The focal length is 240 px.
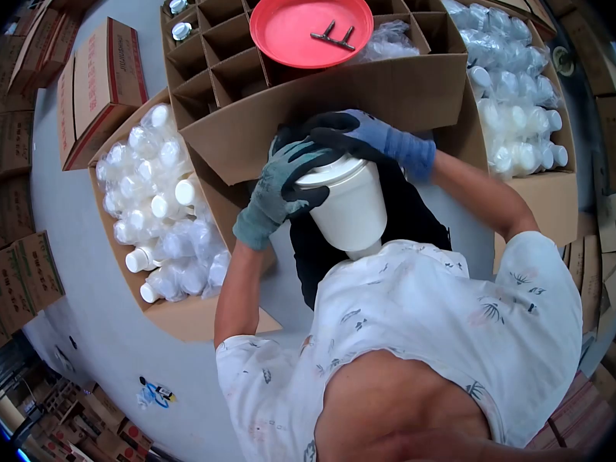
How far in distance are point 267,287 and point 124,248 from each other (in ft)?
2.03

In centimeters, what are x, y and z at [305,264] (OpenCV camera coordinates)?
(-0.6, 7.6, 53.5)

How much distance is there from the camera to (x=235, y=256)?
333 millimetres

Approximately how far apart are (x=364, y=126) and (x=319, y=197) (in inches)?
4.13

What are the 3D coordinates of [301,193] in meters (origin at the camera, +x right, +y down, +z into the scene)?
(-0.008, -0.043, 0.275)

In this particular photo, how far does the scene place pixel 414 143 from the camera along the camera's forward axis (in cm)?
25.1

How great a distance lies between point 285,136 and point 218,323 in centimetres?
30.9

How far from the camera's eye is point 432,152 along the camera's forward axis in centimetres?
24.4

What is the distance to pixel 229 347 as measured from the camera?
0.31m

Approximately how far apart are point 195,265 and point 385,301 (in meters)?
0.66

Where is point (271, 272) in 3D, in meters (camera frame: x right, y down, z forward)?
(-0.148, 0.168, 0.932)

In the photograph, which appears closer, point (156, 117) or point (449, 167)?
point (449, 167)

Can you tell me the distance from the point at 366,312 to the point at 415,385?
0.368 feet

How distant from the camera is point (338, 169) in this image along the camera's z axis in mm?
288

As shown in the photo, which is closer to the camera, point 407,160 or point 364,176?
point 407,160

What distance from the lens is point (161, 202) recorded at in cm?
63.4

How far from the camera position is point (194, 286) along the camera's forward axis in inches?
28.31

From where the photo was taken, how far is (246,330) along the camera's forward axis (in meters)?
0.35

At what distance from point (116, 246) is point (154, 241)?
0.24 meters

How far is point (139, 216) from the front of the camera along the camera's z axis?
26.04 inches
